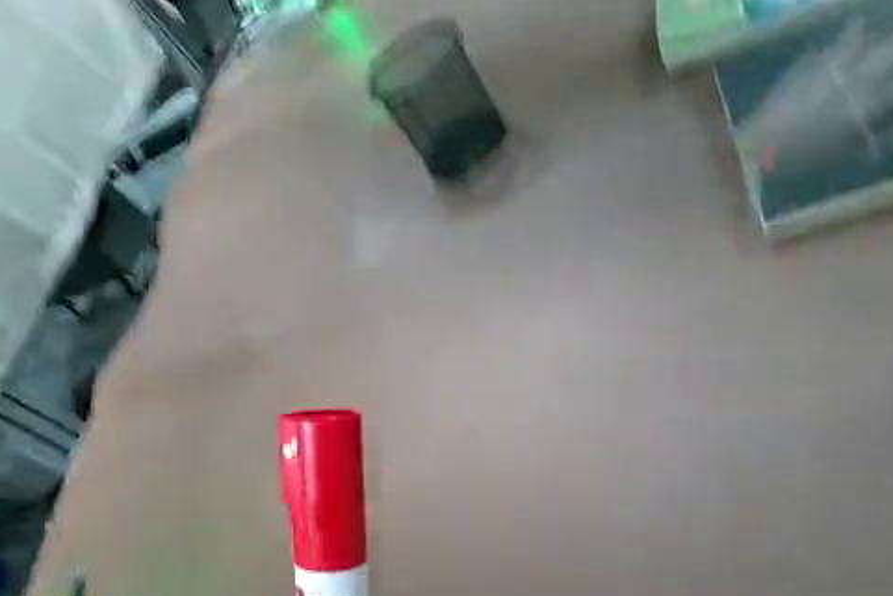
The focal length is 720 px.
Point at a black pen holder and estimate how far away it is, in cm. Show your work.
Location: (437, 103)
Endpoints: (400, 128), (475, 71)
Span in pixels = sqrt((475 - 400)^2 + (128 - 71)^2) = 94 px
True span ≈ 7.8 cm
Depth = focal length * true span / span in pixels = 720 * 7.8 / 94 = 59.7 cm
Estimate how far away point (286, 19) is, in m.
1.03
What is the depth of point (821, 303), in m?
0.40
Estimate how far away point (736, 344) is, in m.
0.41
